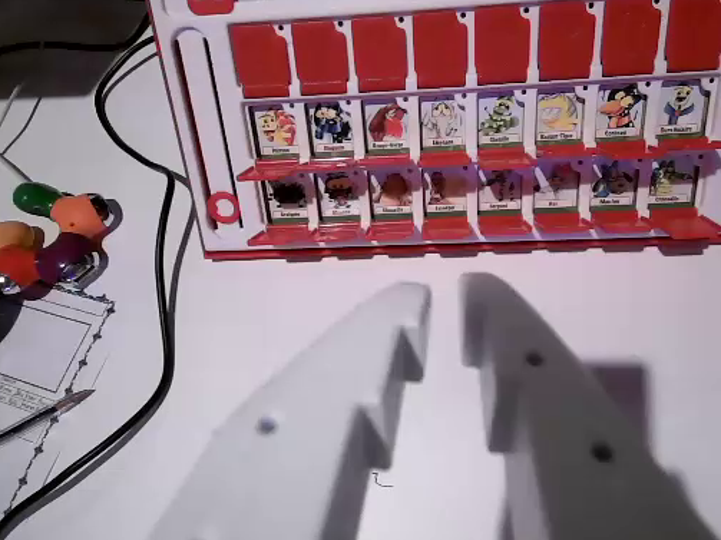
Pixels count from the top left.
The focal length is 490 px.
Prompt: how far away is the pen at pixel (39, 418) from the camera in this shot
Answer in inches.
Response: 11.8

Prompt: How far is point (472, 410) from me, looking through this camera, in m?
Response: 0.264

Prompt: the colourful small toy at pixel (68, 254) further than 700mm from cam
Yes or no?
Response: No

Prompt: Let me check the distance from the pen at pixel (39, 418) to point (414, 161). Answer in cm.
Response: 25.4

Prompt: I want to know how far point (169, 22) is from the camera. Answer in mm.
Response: 258

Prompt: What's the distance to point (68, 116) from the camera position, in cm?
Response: 38.7

